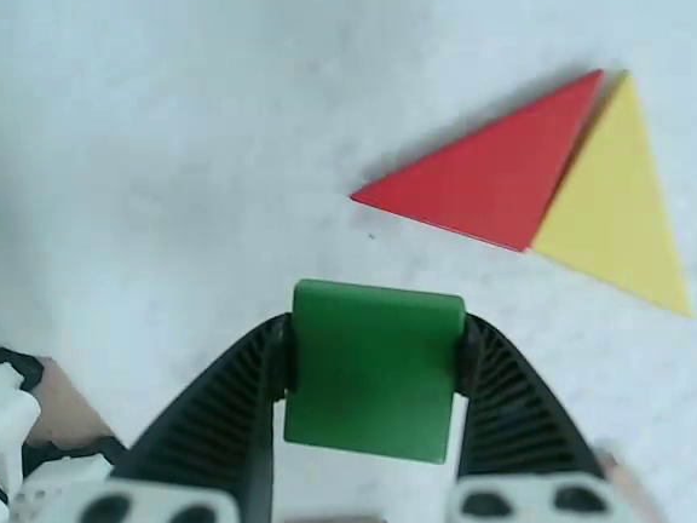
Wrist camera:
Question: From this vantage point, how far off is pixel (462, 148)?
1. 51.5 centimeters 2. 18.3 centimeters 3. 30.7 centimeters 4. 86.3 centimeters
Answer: 2

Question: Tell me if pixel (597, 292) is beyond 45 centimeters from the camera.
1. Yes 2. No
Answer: 2

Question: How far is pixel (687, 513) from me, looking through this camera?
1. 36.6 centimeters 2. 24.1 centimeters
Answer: 2

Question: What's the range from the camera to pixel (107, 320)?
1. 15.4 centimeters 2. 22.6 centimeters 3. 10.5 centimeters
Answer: 2

